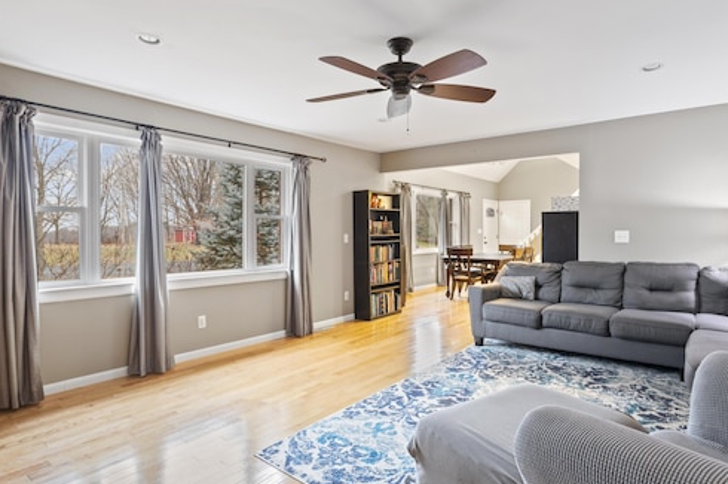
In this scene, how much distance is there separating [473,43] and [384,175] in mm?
3995

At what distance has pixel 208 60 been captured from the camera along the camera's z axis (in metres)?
3.10

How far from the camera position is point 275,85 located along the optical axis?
360 cm

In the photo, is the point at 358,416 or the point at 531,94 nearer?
the point at 358,416

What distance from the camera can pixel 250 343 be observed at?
191 inches

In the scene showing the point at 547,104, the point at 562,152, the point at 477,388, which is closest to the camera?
the point at 477,388

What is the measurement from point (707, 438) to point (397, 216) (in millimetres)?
5198

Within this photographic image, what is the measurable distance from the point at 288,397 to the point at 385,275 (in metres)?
3.22

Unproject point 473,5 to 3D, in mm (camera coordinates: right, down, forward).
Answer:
(594, -1284, 2321)

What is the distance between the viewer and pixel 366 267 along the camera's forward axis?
5976 millimetres

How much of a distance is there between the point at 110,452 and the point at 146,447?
185mm

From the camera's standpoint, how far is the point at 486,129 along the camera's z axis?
16.9 ft

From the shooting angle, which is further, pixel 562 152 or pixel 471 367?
pixel 562 152

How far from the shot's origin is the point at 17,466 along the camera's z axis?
7.90 ft

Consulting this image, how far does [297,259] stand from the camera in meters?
5.22

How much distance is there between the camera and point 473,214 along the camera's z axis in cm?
1043

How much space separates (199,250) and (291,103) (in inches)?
69.9

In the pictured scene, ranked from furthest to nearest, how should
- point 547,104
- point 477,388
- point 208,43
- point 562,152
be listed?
point 562,152 > point 547,104 > point 477,388 > point 208,43

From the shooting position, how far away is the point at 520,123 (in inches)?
191

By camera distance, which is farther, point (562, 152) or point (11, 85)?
point (562, 152)

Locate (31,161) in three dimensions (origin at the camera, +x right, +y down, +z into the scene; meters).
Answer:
(-2.44, -0.60, 3.27)

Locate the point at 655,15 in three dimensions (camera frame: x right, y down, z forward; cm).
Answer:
(166, -129, 240)

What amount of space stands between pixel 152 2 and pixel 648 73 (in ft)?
11.4
